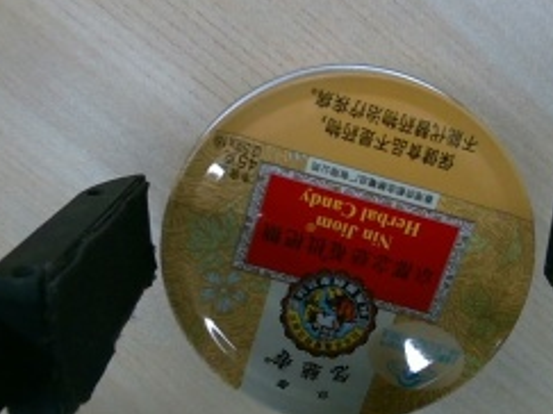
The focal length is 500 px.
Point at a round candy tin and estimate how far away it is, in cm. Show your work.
Pixel: (347, 242)
Endpoints: (186, 164), (510, 326)
Span in the image = sqrt((510 - 186)**2 + (326 - 164)**2) = 362 px
Real span ~ 6.8 cm
Depth = focal length * real span / span in the image = 500 * 6.8 / 362 = 9.4 cm
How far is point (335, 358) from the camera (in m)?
0.095
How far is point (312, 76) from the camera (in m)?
0.087
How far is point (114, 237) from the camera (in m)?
0.078
